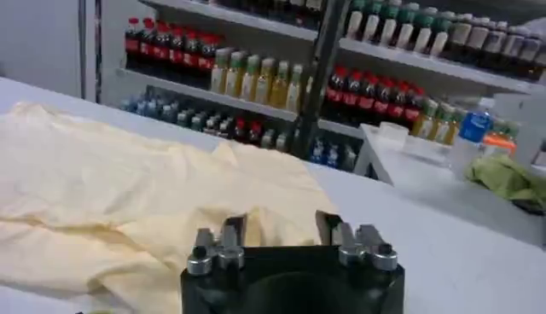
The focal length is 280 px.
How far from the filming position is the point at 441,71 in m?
1.187

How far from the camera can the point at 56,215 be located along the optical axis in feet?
0.904

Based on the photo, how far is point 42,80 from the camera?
2.040 metres

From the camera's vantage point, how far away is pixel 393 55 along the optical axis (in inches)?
45.94

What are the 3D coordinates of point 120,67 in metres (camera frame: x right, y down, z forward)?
(-0.731, -0.440, 1.306)

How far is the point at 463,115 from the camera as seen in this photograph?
1.242m

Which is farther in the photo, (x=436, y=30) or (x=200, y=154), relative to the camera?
(x=436, y=30)

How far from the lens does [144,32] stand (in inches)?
49.32

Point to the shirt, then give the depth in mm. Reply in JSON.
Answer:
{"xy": [128, 188], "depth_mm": 346}

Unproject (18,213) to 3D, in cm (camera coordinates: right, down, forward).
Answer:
(-24.9, 5.1, 26.6)

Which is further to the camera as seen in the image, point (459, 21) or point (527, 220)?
point (459, 21)

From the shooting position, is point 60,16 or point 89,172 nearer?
point 89,172

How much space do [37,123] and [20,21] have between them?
221.7 cm

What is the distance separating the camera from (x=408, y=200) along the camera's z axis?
1.643 feet

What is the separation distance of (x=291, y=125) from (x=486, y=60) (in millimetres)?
906

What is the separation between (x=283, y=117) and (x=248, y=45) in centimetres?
51.3

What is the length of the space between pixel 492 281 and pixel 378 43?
3.572ft

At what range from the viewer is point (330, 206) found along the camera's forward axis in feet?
1.341
